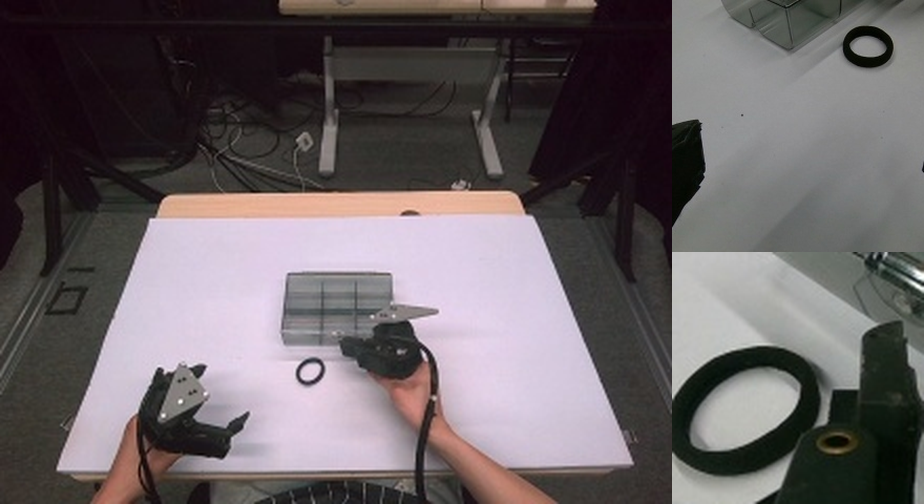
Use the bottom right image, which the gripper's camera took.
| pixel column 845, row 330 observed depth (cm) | 16.2 |
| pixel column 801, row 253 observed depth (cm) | 14.7 |
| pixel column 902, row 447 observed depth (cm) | 7.1 |
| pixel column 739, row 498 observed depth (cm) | 14.5 |
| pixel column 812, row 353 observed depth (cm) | 16.2 |
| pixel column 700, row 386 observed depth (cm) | 16.7 |
